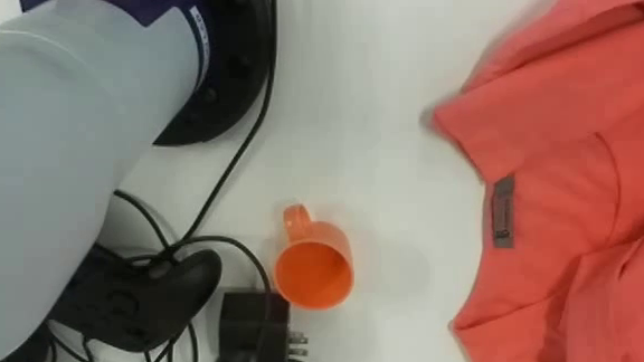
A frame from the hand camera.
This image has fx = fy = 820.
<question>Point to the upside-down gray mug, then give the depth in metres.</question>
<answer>upside-down gray mug not visible</answer>
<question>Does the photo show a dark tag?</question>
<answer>yes</answer>
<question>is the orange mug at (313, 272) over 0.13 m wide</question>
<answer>no</answer>
